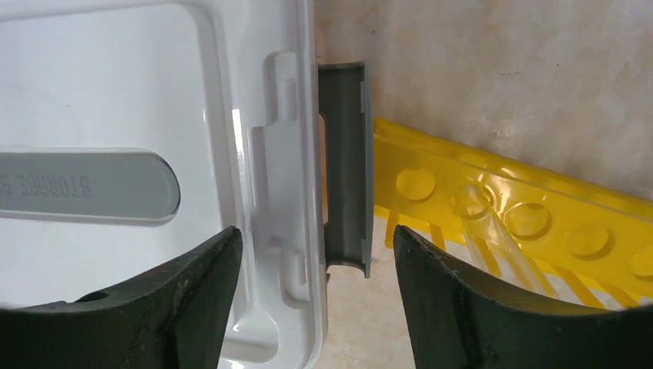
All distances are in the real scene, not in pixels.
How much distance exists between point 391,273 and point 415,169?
0.149 m

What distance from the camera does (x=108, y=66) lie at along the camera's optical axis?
5.42 inches

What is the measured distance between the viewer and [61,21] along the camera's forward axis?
138 mm

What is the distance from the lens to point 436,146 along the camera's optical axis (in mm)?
251

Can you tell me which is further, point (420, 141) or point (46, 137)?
point (420, 141)

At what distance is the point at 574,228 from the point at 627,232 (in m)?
0.024

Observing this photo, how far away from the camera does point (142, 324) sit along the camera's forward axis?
67mm

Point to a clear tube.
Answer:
(493,231)

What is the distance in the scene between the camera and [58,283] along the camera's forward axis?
18.3cm

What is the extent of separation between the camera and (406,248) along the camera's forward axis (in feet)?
0.422

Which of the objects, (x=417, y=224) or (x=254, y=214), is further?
(x=417, y=224)

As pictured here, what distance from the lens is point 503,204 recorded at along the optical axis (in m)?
0.181

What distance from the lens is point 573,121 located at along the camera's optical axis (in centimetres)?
24.0

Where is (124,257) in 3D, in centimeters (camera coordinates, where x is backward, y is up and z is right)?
(-16.6, -3.6, -10.2)

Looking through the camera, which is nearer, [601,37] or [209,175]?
[209,175]

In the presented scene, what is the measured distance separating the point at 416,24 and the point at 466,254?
170 mm

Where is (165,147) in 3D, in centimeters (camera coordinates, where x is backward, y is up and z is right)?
(-14.3, 1.7, -6.9)

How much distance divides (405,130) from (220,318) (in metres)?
0.198
